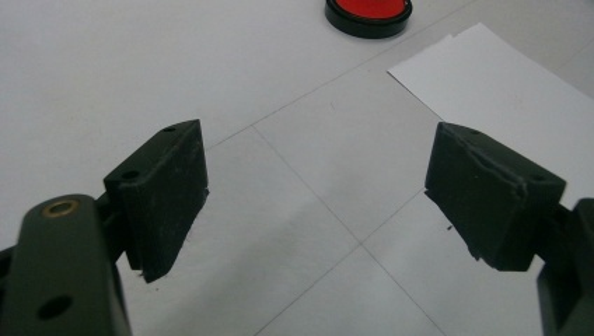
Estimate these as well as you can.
<question>Depth estimate for the spot at (381, 18), please.</question>
<answer>22.7 centimetres</answer>
<question>How far apart, point to point, are the spot at (458, 165) and the spot at (492, 186)?</question>
<answer>1.2 centimetres</answer>
<question>Report the depth value at the spot at (492, 186).</question>
<answer>7.5 centimetres</answer>
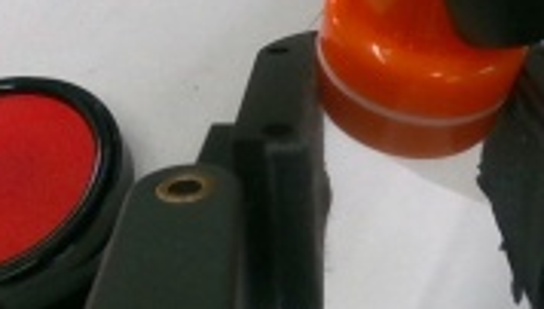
<question>Depth estimate for the spot at (25, 258), please.</question>
<answer>17.2 centimetres</answer>
<question>How far apart, point to point, are the spot at (117, 10) and the spot at (377, 295)?</question>
<answer>13.6 centimetres</answer>
<question>Report the depth value at the spot at (484, 301).</question>
<answer>16.1 centimetres</answer>
